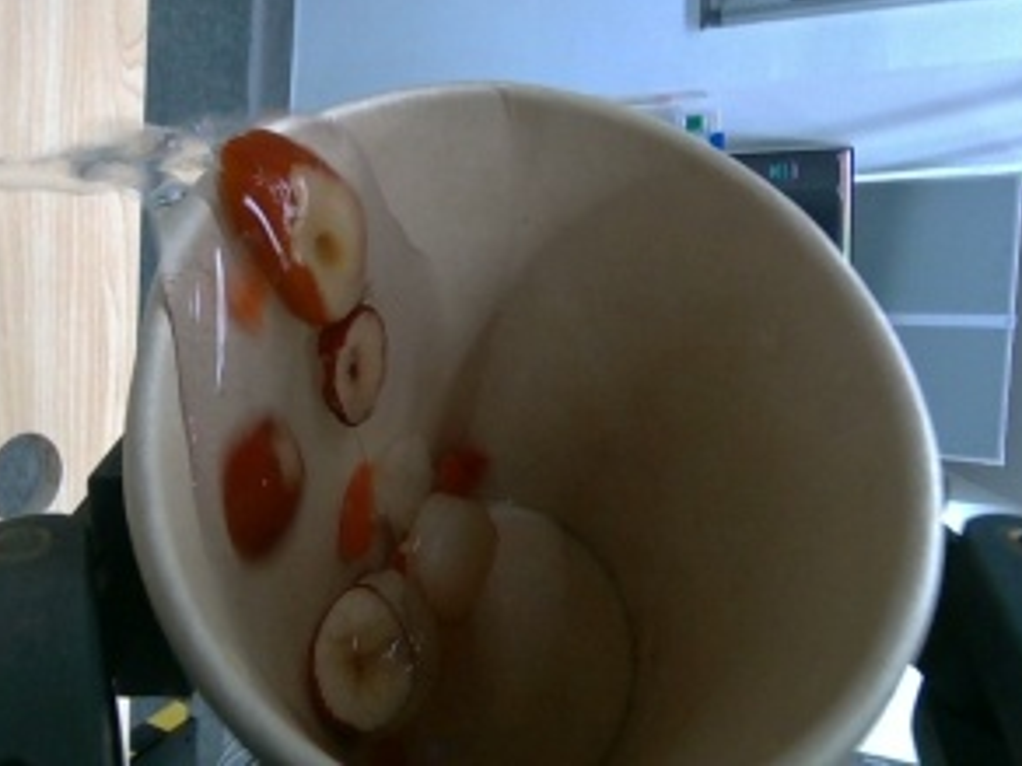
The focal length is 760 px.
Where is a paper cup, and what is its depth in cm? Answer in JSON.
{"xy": [533, 435], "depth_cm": 14.9}
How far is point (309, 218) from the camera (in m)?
0.090
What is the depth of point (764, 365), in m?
0.094
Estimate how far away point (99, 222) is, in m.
0.462
